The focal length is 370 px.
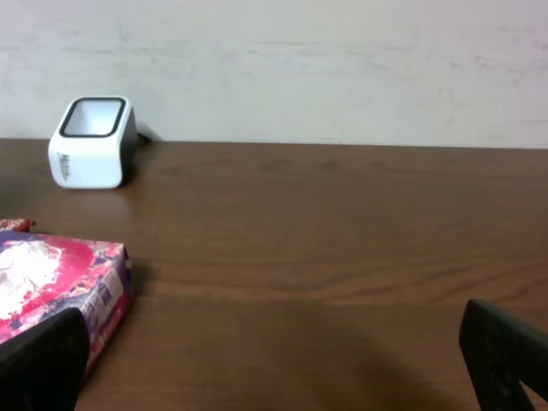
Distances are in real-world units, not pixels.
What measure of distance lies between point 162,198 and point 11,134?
1.119ft

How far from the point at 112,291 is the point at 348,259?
0.214 m

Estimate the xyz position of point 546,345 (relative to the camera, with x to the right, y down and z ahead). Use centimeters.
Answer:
(5.1, 2.6, 7.0)

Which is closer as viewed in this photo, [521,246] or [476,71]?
[521,246]

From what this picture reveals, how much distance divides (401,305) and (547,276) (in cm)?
15.3

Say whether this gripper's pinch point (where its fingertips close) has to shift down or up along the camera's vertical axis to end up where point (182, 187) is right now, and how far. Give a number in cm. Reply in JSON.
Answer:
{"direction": "up", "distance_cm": 5.7}

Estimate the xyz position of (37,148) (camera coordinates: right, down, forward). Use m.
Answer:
(-0.373, -0.089, 0.572)

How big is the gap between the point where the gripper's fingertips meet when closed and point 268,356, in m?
0.191

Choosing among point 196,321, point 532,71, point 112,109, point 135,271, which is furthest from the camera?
point 532,71

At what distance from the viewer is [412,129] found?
591 mm

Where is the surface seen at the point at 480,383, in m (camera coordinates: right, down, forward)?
(0.049, 0.042, 0.088)

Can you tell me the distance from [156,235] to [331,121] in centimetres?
33.2

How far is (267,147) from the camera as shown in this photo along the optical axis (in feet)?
1.932

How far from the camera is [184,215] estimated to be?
42.4 cm

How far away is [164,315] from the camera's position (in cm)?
30.1

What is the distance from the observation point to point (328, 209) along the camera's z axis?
43.9cm

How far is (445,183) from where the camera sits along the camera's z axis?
500 mm

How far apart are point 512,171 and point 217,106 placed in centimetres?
44.3

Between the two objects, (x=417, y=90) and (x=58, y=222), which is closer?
(x=58, y=222)

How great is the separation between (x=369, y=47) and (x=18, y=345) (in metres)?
0.552

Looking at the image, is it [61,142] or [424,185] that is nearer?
[61,142]

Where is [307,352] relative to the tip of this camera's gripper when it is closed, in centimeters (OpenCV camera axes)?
(2.7, 7.4, 17.9)

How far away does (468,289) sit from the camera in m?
0.333

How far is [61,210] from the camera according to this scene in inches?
16.80

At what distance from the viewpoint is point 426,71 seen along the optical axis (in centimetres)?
54.4

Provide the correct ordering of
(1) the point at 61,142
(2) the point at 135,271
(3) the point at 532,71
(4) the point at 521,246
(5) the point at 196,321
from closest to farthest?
(5) the point at 196,321 → (2) the point at 135,271 → (4) the point at 521,246 → (1) the point at 61,142 → (3) the point at 532,71

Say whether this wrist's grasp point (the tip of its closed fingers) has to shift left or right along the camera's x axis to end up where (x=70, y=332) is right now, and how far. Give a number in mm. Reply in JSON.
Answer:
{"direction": "left", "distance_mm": 45}
